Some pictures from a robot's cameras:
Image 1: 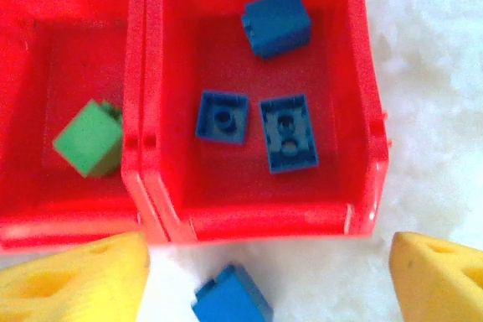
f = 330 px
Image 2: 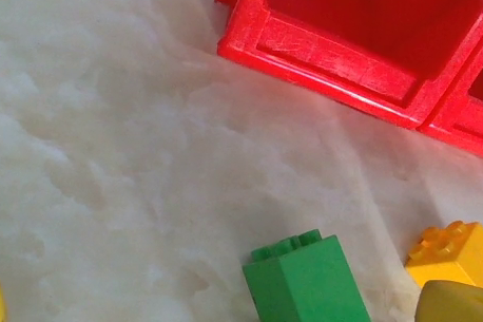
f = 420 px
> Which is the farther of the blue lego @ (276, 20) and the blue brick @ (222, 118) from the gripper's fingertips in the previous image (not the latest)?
blue lego
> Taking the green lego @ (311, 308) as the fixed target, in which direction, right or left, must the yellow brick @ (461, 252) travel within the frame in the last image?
left
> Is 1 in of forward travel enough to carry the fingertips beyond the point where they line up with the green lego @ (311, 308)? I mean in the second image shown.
no
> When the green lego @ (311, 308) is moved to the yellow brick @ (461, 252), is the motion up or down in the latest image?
up
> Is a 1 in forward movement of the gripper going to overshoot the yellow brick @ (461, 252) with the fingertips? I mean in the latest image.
no
